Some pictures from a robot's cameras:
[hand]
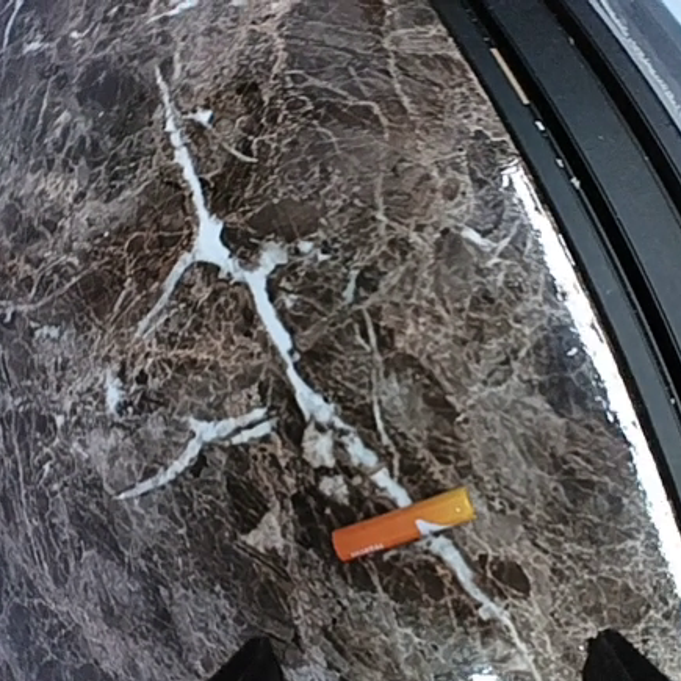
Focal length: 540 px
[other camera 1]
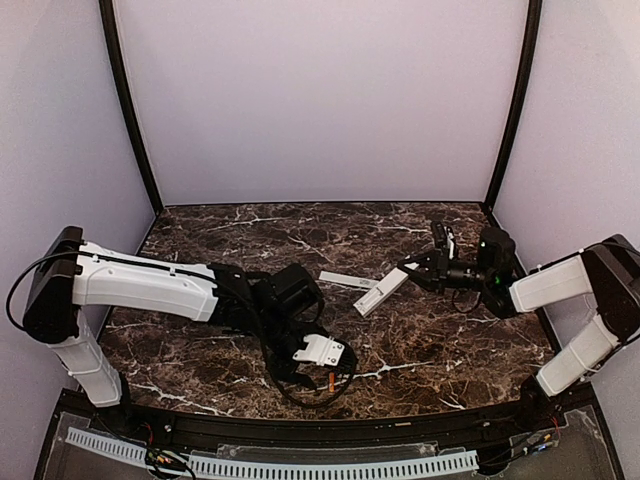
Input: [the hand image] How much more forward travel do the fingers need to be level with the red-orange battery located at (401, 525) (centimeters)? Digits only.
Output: 5.9
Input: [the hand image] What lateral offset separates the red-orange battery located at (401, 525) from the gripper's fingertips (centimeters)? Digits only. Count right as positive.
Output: -0.9
